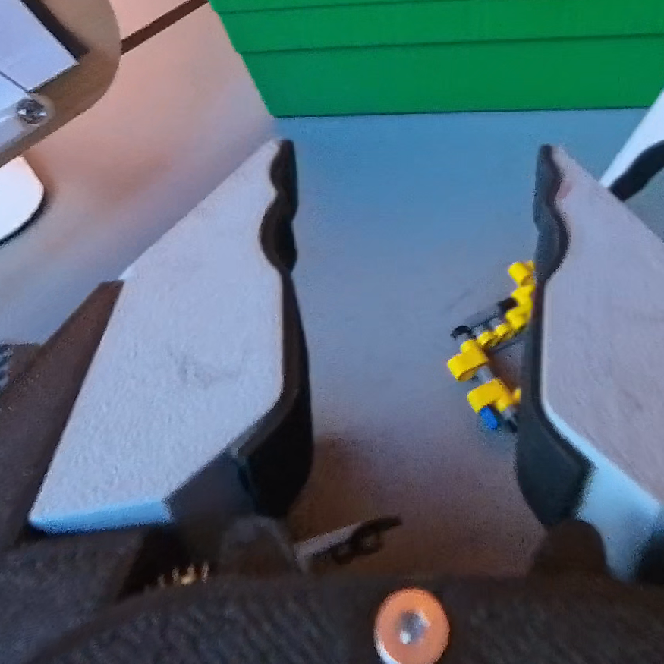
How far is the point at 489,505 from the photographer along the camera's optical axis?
0.226 m

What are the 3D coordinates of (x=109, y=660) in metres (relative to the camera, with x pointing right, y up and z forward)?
(-0.017, -0.025, 0.057)

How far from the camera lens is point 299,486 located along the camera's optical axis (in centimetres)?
8.5

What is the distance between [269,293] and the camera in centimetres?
9.2

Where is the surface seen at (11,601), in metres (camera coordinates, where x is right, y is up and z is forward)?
(-0.028, -0.023, 0.066)

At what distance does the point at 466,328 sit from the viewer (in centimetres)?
25.9

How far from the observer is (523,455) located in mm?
80

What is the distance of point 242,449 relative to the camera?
7.4 centimetres

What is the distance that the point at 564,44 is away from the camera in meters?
0.281

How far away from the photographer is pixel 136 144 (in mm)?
385

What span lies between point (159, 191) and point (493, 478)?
24.0 centimetres

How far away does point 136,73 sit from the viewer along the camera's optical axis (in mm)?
434

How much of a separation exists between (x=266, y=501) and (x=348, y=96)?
308 millimetres

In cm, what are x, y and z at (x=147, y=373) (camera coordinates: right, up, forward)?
(-2.2, -0.4, 8.3)
